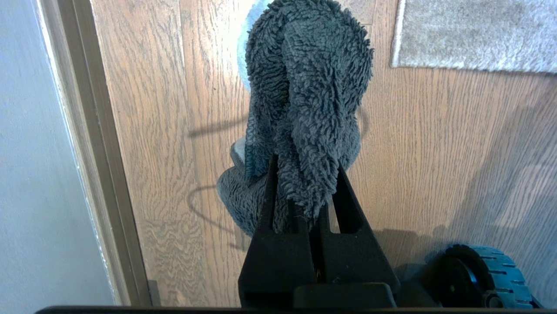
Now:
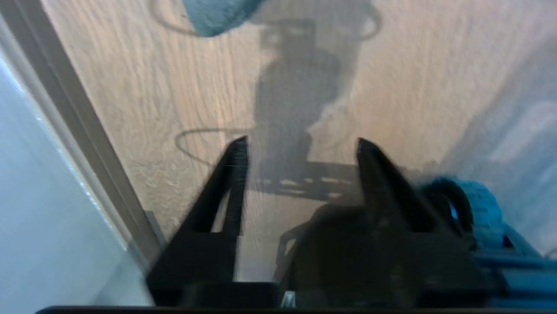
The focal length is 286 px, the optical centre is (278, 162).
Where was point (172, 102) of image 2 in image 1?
[194, 162]
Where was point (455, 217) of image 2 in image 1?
[474, 281]
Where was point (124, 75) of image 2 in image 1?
[157, 136]
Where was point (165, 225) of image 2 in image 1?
[166, 299]
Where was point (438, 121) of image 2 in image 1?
[439, 183]
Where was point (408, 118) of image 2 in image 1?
[410, 180]
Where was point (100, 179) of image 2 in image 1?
[114, 234]
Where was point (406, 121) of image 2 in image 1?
[408, 183]
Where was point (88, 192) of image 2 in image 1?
[100, 247]
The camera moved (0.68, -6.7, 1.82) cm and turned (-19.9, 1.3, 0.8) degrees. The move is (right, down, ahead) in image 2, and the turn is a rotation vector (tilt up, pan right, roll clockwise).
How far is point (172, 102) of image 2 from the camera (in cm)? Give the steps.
In image 1: (194, 162)
Lens distortion: small
Without the rotation = (194, 162) rotated by (19.9, -1.3, -0.8) degrees = (181, 59)
Shift in y = 59 − 102 = -43 px
Pixels from centre = 59 − 162 = -103 px
Depth = (focal length × move down − pixels from centre × move ahead) / shift = (286 × (-6.7) − (-103) × 1.82) / (-43) = (-1916.2 − (-187.46)) / (-43) = -1728.74 / (-43) = 40.2 cm
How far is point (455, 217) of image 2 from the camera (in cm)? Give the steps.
In image 1: (474, 281)
Lens distortion: small
Without the rotation = (474, 281) rotated by (19.9, -1.3, -0.8) degrees = (452, 172)
Shift in y = 172 − 217 = -45 px
Pixels from centre = 172 − 162 = 10 px
Depth = (focal length × move down − pixels from centre × move ahead) / shift = (286 × (-6.7) − 10 × 1.82) / (-45) = (-1916.2 − 18.2) / (-45) = -1934.4 / (-45) = 43.0 cm
